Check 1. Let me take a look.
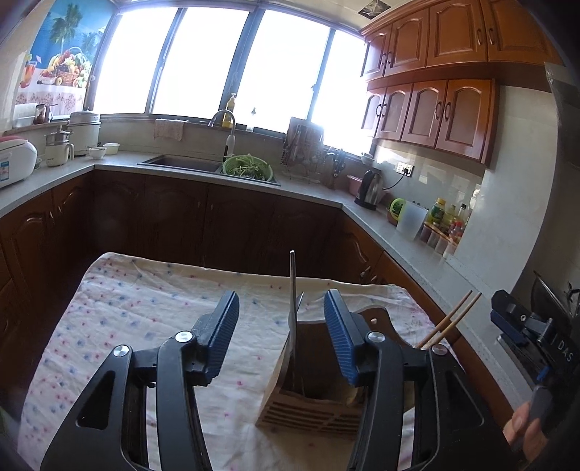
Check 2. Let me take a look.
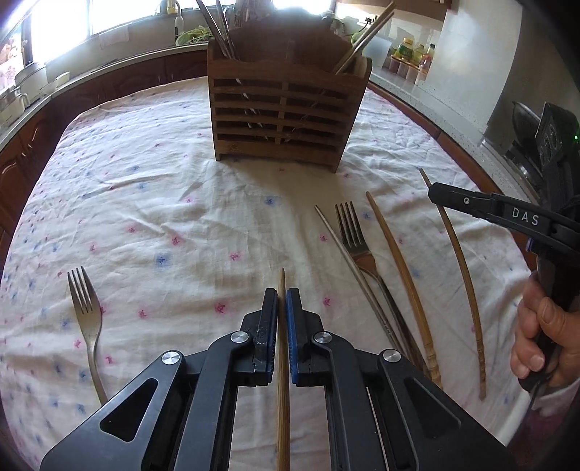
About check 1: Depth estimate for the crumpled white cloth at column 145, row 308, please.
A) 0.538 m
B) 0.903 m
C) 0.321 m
C
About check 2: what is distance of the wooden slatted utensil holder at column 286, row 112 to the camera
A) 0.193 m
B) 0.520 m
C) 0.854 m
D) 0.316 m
A
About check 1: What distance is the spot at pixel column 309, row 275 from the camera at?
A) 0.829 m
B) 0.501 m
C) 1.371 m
C
